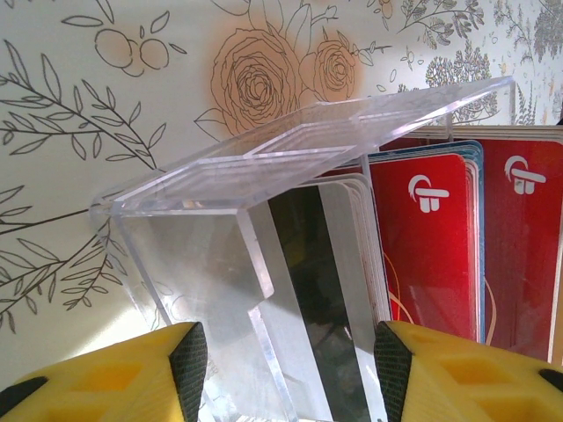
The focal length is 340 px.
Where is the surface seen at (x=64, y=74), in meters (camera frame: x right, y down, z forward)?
(-0.053, -0.033, 0.082)

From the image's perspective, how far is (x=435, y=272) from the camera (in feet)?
0.32

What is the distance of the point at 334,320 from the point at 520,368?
42 mm

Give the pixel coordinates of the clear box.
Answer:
[193,255]

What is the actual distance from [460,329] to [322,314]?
0.151 ft

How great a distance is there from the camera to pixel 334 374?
0.10m

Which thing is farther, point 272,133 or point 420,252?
point 272,133

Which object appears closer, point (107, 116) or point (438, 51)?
point (107, 116)

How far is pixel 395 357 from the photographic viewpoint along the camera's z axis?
0.08 m

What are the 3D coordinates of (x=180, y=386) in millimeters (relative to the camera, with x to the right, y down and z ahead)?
(-23, 38, 74)

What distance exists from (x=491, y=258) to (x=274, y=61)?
3.87 inches

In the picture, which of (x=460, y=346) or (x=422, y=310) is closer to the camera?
(x=460, y=346)

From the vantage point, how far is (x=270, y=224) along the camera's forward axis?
0.269ft

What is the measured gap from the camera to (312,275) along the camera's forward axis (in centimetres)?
8.7

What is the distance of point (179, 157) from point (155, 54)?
0.03m

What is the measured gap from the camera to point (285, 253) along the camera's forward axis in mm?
85

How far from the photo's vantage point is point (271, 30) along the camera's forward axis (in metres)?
0.12

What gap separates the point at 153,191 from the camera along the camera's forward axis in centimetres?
9.1
